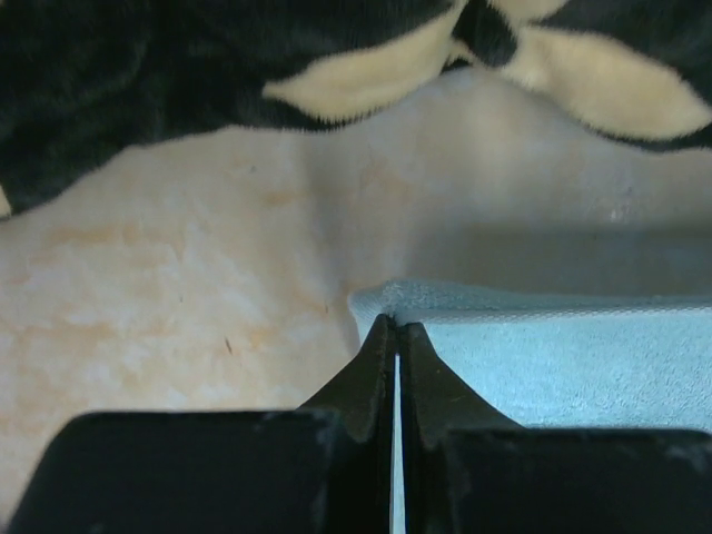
Q1. From the camera, how far is the surface at x=700, y=295? I need it in inches. Leave out the unit.
A1. 8.8

Q2. The surface at x=219, y=161 vs the surface at x=33, y=137, which is nearer the lens?
A2. surface at x=33, y=137

Q3. Tell me which of the surface at x=318, y=319 and the surface at x=320, y=79 is more distant from the lens.
A3. surface at x=318, y=319

